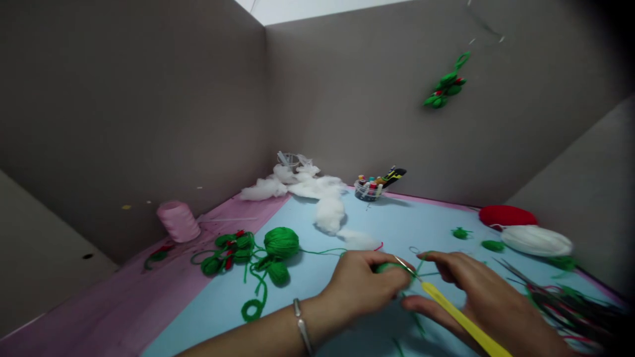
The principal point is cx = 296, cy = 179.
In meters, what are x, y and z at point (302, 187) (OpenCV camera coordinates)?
(0.018, 0.036, 0.502)

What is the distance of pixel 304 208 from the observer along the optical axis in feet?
1.493

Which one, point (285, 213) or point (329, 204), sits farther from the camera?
point (285, 213)

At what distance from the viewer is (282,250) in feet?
0.892

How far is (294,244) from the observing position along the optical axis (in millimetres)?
280

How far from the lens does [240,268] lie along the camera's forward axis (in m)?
0.273

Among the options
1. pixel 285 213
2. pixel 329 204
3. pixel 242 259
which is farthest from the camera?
pixel 285 213

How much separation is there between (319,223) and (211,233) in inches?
9.67

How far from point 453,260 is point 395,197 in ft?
1.354

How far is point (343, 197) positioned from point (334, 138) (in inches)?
11.77

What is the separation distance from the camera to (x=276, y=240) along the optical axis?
0.907ft

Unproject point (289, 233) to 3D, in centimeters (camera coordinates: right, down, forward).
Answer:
(-1.5, 13.5, 28.6)

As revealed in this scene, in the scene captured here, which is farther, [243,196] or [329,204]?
[243,196]

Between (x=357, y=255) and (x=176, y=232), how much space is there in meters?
0.333

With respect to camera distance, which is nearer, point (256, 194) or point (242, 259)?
point (242, 259)

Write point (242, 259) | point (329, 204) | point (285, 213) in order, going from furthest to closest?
1. point (285, 213)
2. point (329, 204)
3. point (242, 259)

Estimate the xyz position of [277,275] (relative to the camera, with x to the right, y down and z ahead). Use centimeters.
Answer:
(-3.1, 20.1, 24.3)

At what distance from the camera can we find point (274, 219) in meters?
0.405

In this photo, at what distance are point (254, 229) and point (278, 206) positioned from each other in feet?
0.384

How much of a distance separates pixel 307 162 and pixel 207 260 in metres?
0.453

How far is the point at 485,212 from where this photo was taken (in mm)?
427

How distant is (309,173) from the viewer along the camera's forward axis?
548 mm

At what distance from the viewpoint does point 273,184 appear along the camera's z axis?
0.470m
